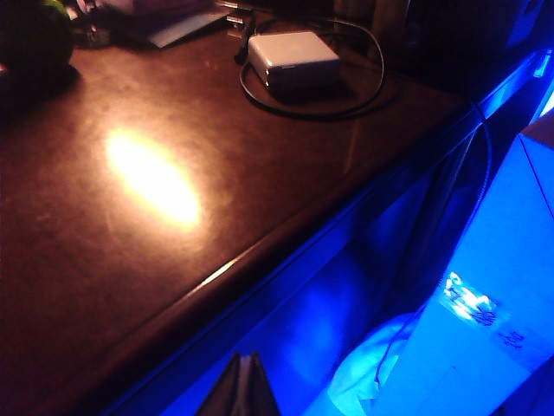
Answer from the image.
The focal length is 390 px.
is point 410,240 more distant from the lens than point 208,274
Yes
What depth would a depth sensor at the camera report for point 190,99, in millimetres?
Approx. 382mm
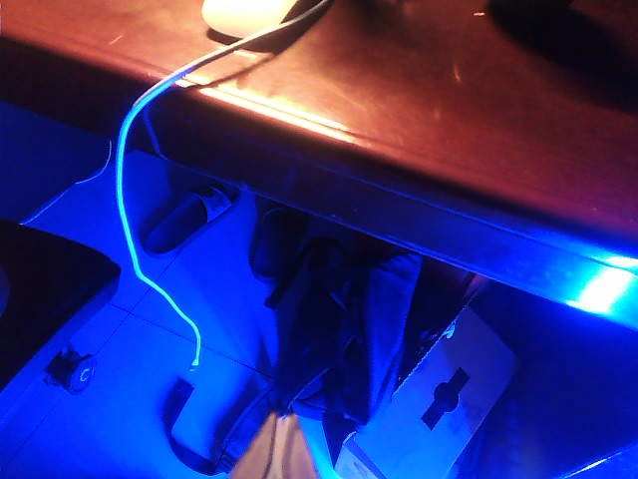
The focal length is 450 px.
is point 568,186 more distant from the lens than point 105,240
No
What depth would a depth sensor at the camera report for point 231,179, in millimetres?
Approx. 302mm
